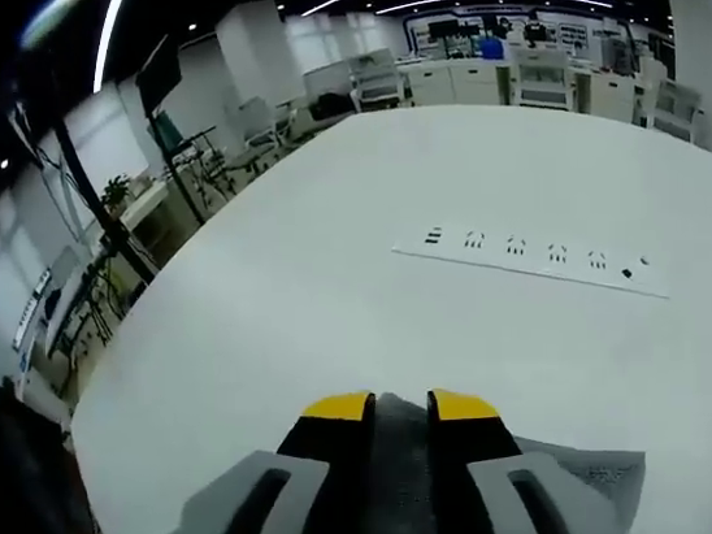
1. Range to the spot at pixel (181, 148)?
The spot at pixel (181, 148) sits about 126.6 cm away.
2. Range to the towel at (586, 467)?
The towel at (586, 467) sits about 8.8 cm away.
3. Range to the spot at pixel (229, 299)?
The spot at pixel (229, 299) sits about 31.9 cm away.
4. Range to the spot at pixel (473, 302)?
The spot at pixel (473, 302) sits about 21.0 cm away.
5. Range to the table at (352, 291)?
The table at (352, 291) sits about 26.3 cm away.
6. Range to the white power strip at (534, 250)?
The white power strip at (534, 250) sits about 22.3 cm away.
